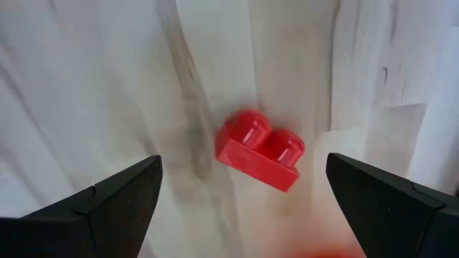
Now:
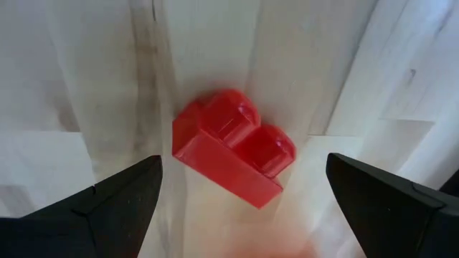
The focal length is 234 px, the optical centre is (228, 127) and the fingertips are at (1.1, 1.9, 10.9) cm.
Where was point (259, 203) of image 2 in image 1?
[284, 187]
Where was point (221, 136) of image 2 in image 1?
[246, 142]
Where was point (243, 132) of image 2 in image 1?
[260, 137]
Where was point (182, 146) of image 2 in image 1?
[220, 153]
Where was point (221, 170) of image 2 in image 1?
[249, 164]
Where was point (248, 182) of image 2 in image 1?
[272, 172]
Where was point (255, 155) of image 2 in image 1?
[274, 153]
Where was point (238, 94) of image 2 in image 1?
[252, 111]
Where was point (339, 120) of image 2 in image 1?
[338, 117]
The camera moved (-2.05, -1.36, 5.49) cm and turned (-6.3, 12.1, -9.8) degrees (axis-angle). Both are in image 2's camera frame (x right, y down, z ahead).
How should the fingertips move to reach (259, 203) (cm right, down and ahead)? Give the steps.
Match in image 1: (284, 187)
Lens distortion: small
Without the rotation = (284, 187) rotated by (6.3, -12.1, 9.8) degrees = (225, 163)
Parallax in y = 163 - 203 = -40 px
Pixels from centre = 163 - 127 = 36 px
Depth = (focal length * move down - pixels from centre * move ahead) / parallax = (234 * (-1.36) - 36 * 5.49) / (-40) = (-318.24 - 197.64) / (-40) = -515.88 / (-40) = 12.9 cm
Right of the camera = (x - centre x) * depth / focal length = (259 - 228) * 12.9 / 234 = 1.7 cm
Down from the camera = (y - centre y) * depth / focal length = (203 - 127) * 12.9 / 234 = 4.2 cm
Offset = (right, down, depth) - fingertips = (1.7, 4.2, 12.9) - (1.1, 1.9, 10.9) = (0.6, 2.3, 2.0) cm
If I closed now, would that point be between the fingertips? no
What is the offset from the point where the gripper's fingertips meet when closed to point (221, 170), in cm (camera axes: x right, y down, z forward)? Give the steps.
Match in image 1: (249, 164)
Lens distortion: small
Without the rotation = (249, 164) rotated by (6.3, -12.1, 9.8) degrees = (195, 137)
Parallax in y = 137 - 170 = -33 px
Pixels from centre = 137 - 127 = 10 px
Depth = (focal length * move down - pixels from centre * move ahead) / parallax = (234 * (-1.36) - 10 * 5.49) / (-33) = (-318.24 - 54.9) / (-33) = -373.14 / (-33) = 11.3 cm
Right of the camera = (x - centre x) * depth / focal length = (221 - 228) * 11.3 / 234 = -0.3 cm
Down from the camera = (y - centre y) * depth / focal length = (170 - 127) * 11.3 / 234 = 2.1 cm
Offset = (right, down, depth) - fingertips = (-0.3, 2.1, 11.3) - (1.1, 1.9, 10.9) = (-1.4, 0.2, 0.4) cm
If I closed now, would that point be between the fingertips? yes
